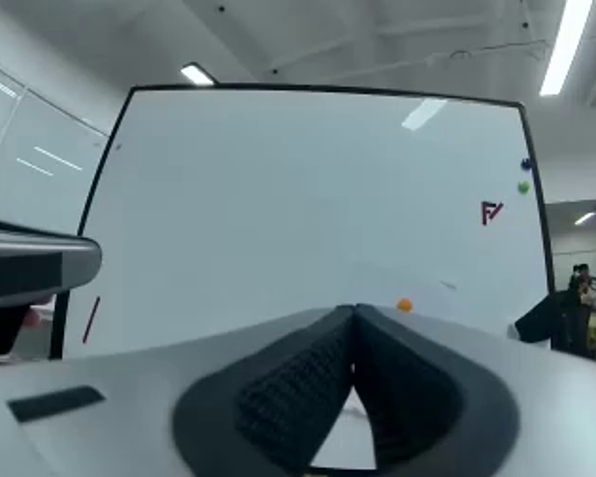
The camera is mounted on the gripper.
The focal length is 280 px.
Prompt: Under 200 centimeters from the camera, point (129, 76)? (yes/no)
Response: No

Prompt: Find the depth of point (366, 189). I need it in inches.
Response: About 24.9 inches

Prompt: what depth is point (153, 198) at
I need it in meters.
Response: About 0.720 meters

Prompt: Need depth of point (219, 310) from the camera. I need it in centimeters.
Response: About 64.2 centimeters

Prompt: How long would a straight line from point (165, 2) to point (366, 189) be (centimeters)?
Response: About 313.6 centimeters

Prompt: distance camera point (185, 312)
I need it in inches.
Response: About 25.7 inches

